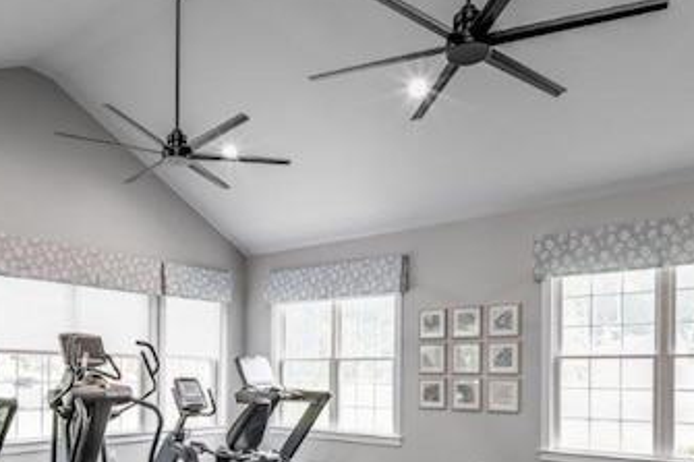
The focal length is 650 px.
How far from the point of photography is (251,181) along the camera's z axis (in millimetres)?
7577

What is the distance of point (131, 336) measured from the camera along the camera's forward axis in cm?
738

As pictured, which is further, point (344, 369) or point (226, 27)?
point (344, 369)

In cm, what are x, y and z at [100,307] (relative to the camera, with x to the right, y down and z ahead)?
(-279, 87, 709)

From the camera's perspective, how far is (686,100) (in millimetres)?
5222

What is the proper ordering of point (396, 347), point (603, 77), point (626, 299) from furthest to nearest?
point (396, 347)
point (626, 299)
point (603, 77)

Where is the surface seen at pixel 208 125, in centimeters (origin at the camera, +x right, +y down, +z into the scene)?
(-146, -107, 682)

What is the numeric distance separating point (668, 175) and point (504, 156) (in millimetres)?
1397

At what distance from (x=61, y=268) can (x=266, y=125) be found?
8.57 ft

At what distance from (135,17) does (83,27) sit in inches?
22.0

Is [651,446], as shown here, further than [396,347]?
No

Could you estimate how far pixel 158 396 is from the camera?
738cm

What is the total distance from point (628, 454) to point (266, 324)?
15.2ft

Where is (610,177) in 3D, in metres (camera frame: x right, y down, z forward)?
(2.38, -0.46, 6.21)

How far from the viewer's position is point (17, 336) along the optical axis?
628 centimetres

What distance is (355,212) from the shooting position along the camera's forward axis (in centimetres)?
764

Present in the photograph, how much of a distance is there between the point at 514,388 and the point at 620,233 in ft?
5.87

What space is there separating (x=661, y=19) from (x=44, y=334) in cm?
608

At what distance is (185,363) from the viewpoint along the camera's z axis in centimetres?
804

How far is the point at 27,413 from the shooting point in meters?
6.27

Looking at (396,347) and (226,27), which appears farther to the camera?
(396,347)

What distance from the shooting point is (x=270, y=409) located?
6471 mm

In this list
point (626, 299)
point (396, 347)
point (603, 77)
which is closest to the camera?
point (603, 77)
